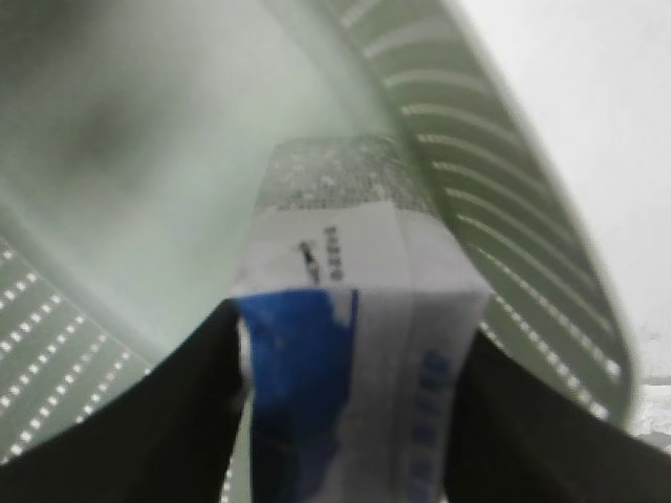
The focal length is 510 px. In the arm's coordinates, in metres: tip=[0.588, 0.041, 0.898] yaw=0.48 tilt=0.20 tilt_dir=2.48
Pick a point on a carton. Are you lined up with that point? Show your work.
Carton: pixel (346, 314)
Where the gripper would land: (332, 340)
Error right in the picture ~ 0.005 m
Error up in the picture ~ 0.020 m
Picture right, in the arm's axes = (cos(yaw), sin(yaw)) = (cos(0.48), sin(0.48)) = (0.887, 0.462)
Picture up, in the arm's axes = (-sin(yaw), cos(yaw)) = (-0.462, 0.887)
Move = error right * picture right + error up * picture up = 0.005 * (0.887, 0.462) + 0.020 * (-0.462, 0.887) = (-0.005, 0.020) m
Goal = tip + move = (0.588, 0.041) + (-0.005, 0.020) = (0.583, 0.061) m
Length of the move = sqrt((-0.005)**2 + 0.020**2) = 0.021 m
Lined up (within 0.02 m)? 0.021 >= 0.02, so no
